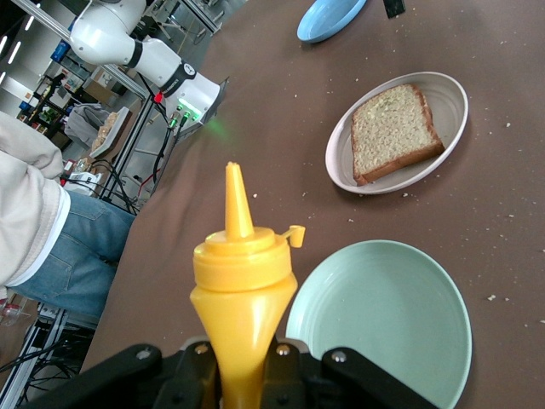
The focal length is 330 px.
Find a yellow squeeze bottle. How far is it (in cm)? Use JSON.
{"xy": [243, 293], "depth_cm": 11.0}
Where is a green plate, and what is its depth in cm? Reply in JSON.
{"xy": [379, 298], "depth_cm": 35.7}
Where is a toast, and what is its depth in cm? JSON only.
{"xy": [394, 136], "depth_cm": 43.2}
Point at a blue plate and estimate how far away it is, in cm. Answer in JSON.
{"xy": [326, 17], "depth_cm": 79.0}
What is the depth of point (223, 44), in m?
1.33
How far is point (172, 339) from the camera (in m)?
0.58
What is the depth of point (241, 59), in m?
1.08
